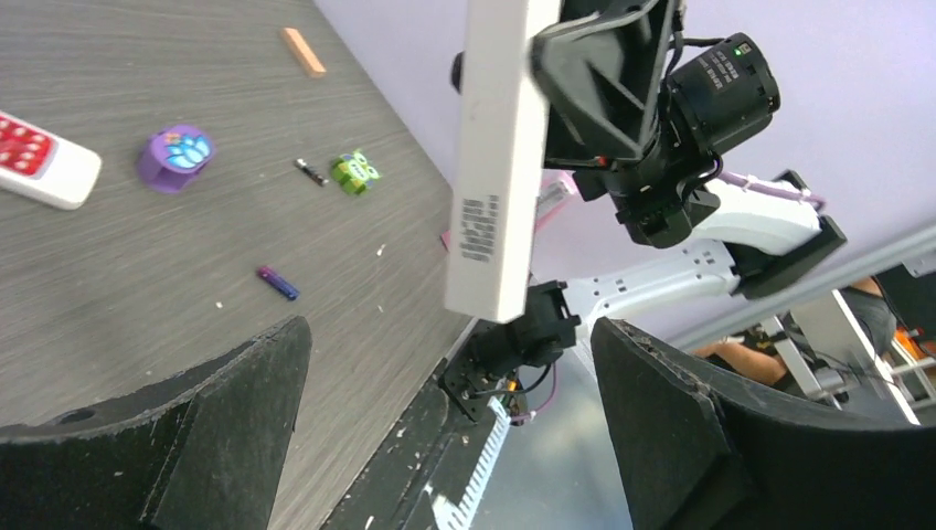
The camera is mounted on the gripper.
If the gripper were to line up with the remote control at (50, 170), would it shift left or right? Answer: The side of the gripper that the remote control at (50, 170) is on is the left.
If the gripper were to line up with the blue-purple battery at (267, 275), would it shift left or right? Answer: The side of the gripper that the blue-purple battery at (267, 275) is on is the left.
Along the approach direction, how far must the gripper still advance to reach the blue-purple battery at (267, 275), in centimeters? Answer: Along the tool axis, the blue-purple battery at (267, 275) sits beyond the tool tip by 20 cm.
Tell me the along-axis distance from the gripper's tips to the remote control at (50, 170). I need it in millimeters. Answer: The remote control at (50, 170) lies ahead of the gripper tips, along the gripper axis, by 188 mm.
